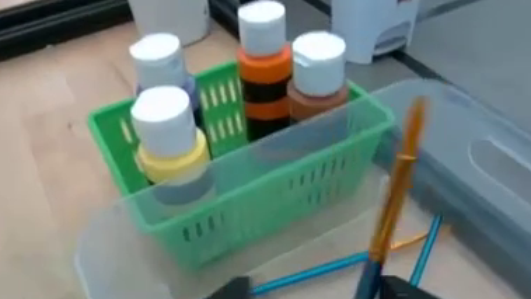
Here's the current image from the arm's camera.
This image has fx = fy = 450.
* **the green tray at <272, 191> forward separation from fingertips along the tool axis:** 127mm.
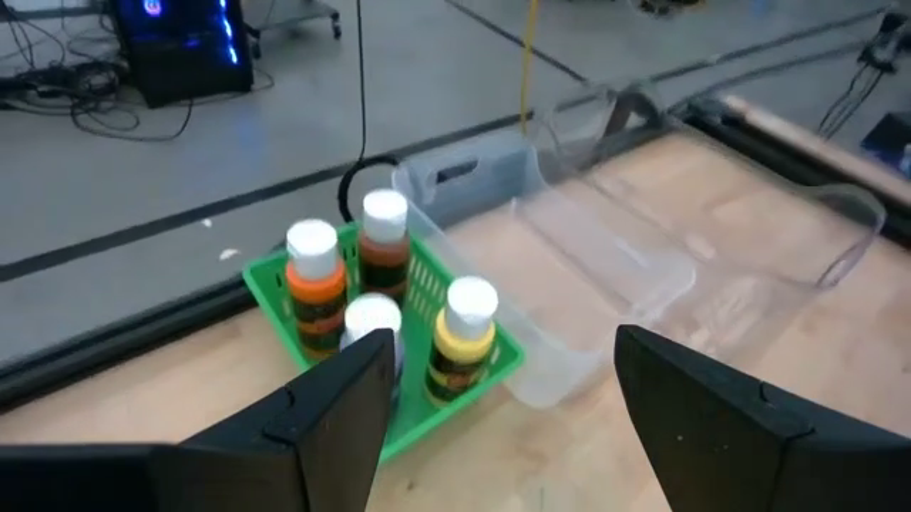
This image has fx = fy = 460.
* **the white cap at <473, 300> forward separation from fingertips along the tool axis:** 124mm.
